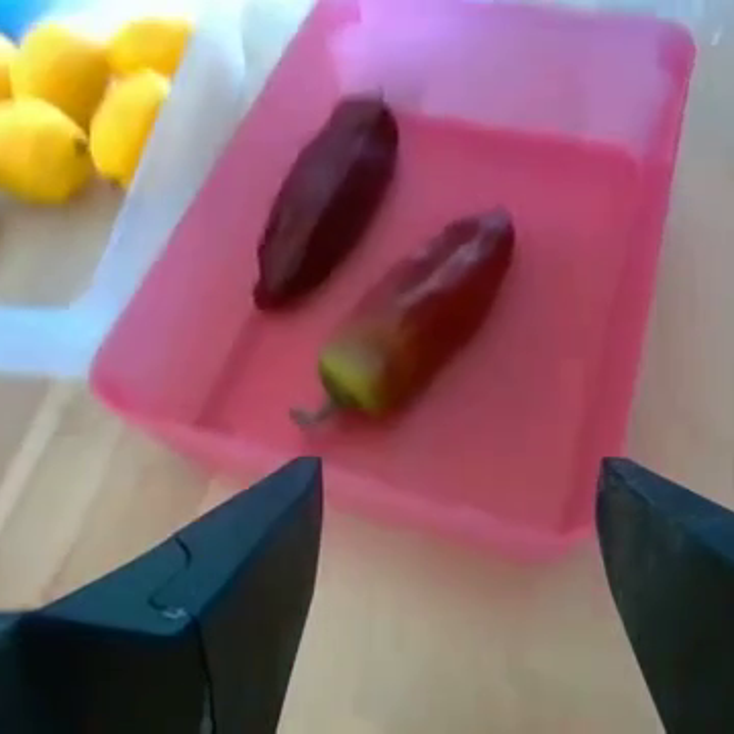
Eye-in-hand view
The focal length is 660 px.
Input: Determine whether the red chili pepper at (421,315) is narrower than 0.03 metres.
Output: No.
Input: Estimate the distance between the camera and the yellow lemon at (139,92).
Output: 0.342 metres.
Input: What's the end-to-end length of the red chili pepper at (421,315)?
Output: 0.123 metres.
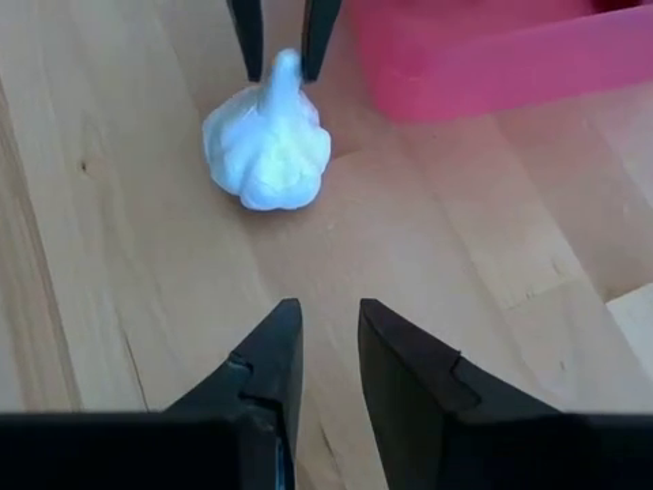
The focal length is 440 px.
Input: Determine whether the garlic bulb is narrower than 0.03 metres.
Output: No.
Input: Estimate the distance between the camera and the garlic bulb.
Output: 0.179 metres.
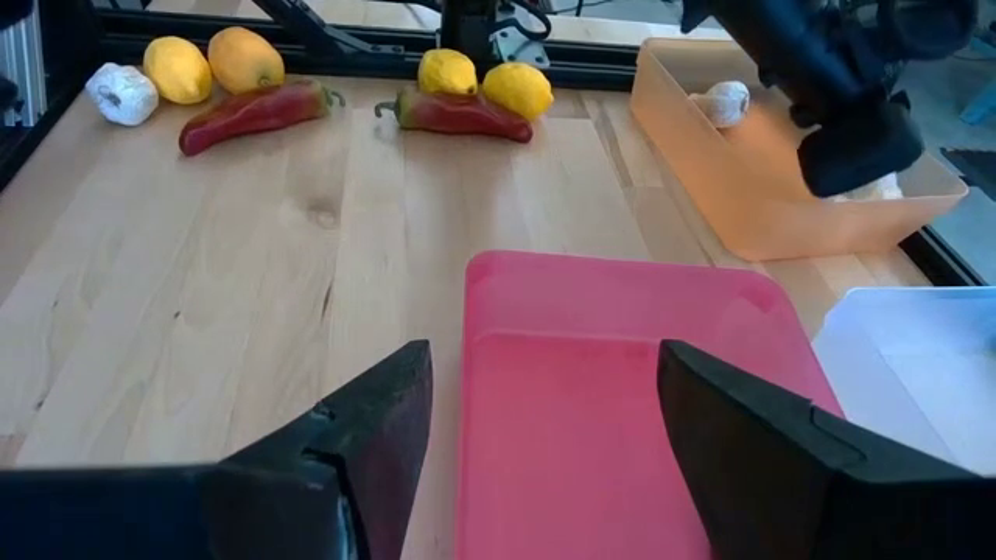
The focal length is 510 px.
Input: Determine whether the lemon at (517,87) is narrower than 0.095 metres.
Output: Yes.
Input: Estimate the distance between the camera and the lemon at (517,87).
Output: 0.467 metres.
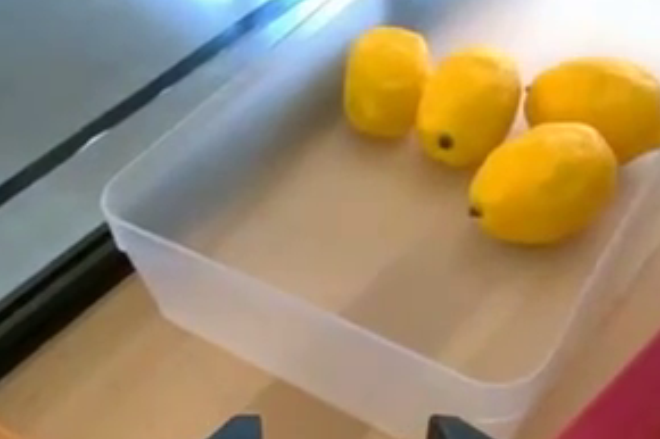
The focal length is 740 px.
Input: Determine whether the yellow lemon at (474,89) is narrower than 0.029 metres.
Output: No.
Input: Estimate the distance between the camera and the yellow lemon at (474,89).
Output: 0.361 metres.
